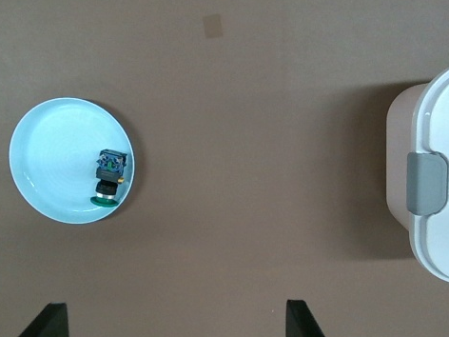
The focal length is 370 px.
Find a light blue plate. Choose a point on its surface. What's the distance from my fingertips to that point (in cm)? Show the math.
Where the fingertips would meet: at (179, 308), depth ≈ 16.4 cm
Light blue plate: at (61, 135), depth ≈ 54.1 cm
Forward = object depth - fingertip depth = 54.1 - 16.4 = 37.7 cm
Right of the fingertips ≈ -19.7 cm
Down from the fingertips ≈ -11.1 cm
Straight-line distance = sqrt(forward^2 + right^2 + down^2) = sqrt(37.7^2 + (-19.7)^2 + (-11.1)^2) = 44.0 cm
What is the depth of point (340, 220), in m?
0.54
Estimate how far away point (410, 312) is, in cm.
56.3
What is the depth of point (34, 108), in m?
0.51
